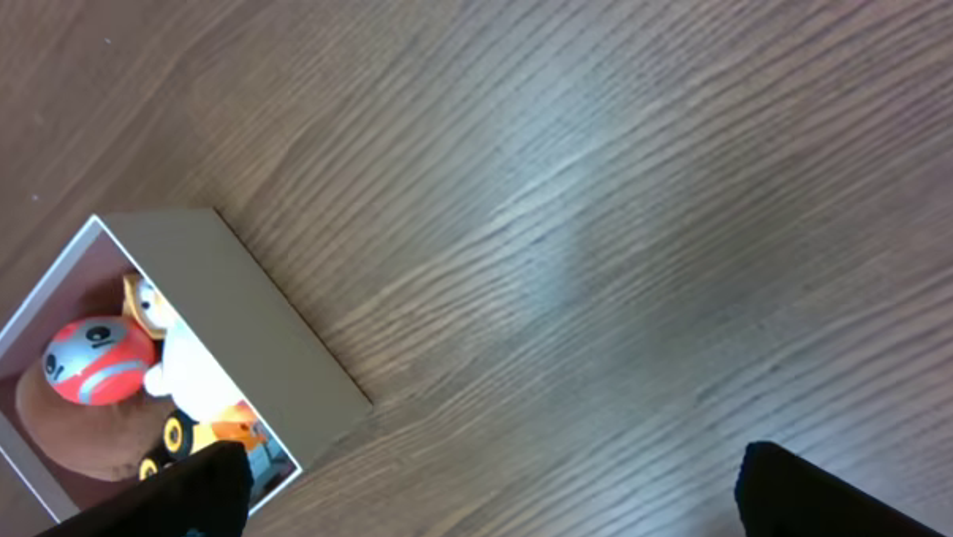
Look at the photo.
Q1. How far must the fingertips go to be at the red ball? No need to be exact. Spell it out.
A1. thirty-four centimetres

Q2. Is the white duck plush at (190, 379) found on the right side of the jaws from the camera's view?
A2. nope

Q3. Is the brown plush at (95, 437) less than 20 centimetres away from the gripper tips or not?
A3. nope

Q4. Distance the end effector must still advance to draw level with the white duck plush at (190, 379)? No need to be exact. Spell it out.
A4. twenty centimetres

